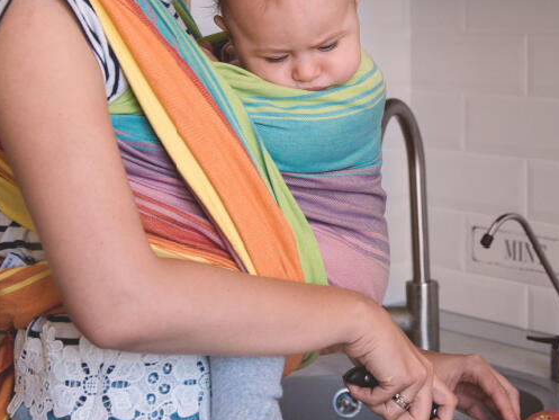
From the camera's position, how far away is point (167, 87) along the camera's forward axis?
1140 mm

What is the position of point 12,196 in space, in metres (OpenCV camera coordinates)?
(-0.23, -0.01, 1.22)

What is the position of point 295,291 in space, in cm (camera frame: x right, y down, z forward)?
(1, 7, 115)

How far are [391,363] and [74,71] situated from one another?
366mm

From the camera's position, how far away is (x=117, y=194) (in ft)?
3.42

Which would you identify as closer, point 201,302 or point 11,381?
point 201,302

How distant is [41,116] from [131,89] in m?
0.13

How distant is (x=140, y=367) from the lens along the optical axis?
120 centimetres

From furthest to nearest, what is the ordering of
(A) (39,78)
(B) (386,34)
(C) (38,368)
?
1. (B) (386,34)
2. (C) (38,368)
3. (A) (39,78)

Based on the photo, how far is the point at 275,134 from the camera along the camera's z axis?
1.26 metres

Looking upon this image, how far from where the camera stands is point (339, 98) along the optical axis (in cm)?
128

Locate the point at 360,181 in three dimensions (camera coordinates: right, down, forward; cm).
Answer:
(8, -3, 134)

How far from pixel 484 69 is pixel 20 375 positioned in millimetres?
1082

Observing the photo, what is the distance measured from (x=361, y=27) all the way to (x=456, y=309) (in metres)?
0.48

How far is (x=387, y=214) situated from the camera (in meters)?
2.27

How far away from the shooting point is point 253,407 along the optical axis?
1194 millimetres

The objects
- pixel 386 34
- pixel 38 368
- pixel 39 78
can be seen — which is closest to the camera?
pixel 39 78

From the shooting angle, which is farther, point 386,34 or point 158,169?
point 386,34

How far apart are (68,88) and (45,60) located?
0.09 feet

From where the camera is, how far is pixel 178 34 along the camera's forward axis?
1189mm

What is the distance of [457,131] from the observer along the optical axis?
7.17ft

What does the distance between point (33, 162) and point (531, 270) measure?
1.18m
